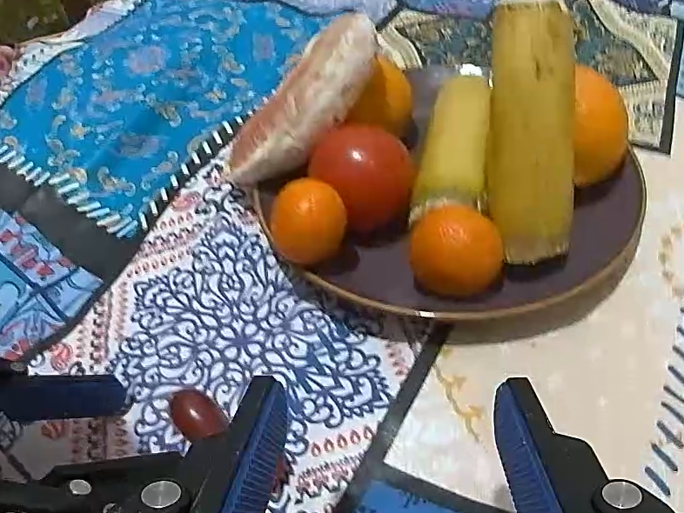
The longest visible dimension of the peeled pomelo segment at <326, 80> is 10.0 centimeters.
